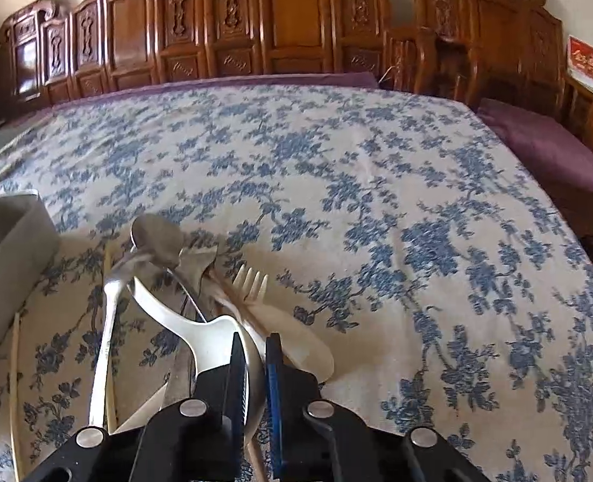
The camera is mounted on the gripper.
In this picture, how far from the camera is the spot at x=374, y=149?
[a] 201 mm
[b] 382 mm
b
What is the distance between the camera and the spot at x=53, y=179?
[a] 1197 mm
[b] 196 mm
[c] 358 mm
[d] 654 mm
c
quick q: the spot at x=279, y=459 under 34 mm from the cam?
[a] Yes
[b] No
b
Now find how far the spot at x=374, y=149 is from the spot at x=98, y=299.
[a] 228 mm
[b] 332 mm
b
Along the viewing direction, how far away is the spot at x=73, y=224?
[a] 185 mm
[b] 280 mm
b
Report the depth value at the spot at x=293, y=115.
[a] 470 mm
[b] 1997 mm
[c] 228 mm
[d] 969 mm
a
